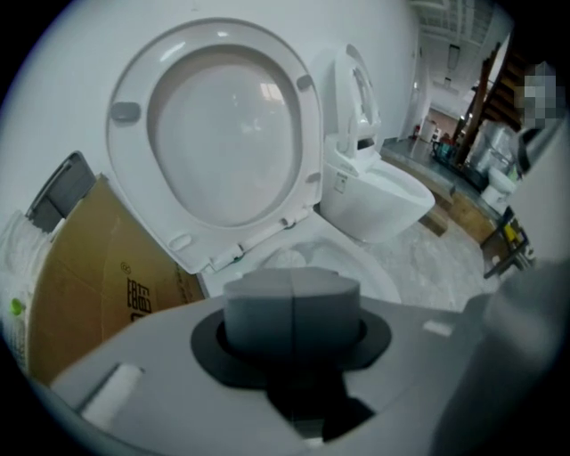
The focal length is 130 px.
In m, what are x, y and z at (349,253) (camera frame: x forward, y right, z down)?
(0.313, 0.161, 0.075)

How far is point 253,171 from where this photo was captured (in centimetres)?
22.9

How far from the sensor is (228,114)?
154 millimetres

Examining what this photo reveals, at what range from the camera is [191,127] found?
0.446ft

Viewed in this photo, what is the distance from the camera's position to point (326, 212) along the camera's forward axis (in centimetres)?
86.3

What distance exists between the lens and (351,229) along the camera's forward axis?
0.77 m

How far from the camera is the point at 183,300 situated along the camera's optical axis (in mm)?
383

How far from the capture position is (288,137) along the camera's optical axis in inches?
8.99

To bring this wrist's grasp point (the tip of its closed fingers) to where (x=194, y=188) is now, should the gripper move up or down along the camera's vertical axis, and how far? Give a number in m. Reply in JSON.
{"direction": "up", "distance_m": 0.106}

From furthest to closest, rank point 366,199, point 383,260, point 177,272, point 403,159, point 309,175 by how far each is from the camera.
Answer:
point 403,159
point 383,260
point 366,199
point 177,272
point 309,175

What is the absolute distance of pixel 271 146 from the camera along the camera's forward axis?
0.726 feet

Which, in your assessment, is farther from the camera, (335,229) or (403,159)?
(403,159)

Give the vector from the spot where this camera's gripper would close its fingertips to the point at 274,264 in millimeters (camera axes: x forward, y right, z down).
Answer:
(255, -36, 60)

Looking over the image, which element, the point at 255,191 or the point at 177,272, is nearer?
the point at 255,191

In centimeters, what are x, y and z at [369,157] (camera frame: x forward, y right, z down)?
(62.2, 45.9, -36.2)

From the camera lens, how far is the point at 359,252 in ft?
1.02

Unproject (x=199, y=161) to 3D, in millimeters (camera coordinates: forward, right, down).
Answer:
(166, -123, -90)

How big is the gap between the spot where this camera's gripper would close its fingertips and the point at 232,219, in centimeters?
18.7

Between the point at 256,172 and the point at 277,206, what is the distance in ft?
0.27

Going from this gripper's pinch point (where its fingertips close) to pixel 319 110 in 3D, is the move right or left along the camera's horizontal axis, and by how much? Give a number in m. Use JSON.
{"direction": "right", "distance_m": 0.061}

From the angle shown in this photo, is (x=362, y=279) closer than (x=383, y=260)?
Yes

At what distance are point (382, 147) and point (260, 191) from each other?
192.1 cm

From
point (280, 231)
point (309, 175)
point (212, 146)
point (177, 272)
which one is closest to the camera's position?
point (212, 146)

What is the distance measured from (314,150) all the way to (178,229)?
29.7cm

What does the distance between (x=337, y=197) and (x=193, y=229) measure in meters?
0.68

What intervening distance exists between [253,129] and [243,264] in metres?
0.28

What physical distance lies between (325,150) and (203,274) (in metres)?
0.74
